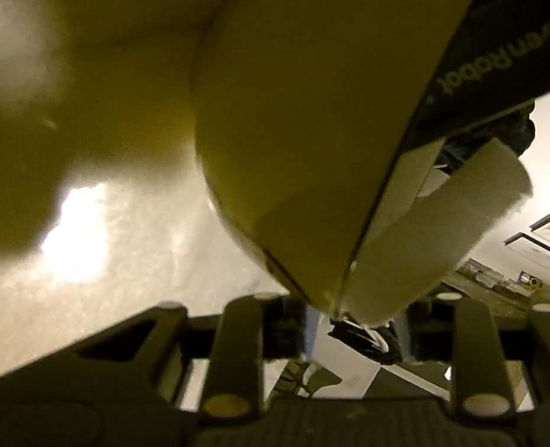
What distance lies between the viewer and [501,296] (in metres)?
4.209

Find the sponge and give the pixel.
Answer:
(435, 236)

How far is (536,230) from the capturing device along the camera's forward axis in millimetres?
2455

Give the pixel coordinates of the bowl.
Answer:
(316, 69)

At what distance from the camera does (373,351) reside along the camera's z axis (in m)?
3.855

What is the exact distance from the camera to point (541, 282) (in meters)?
3.503
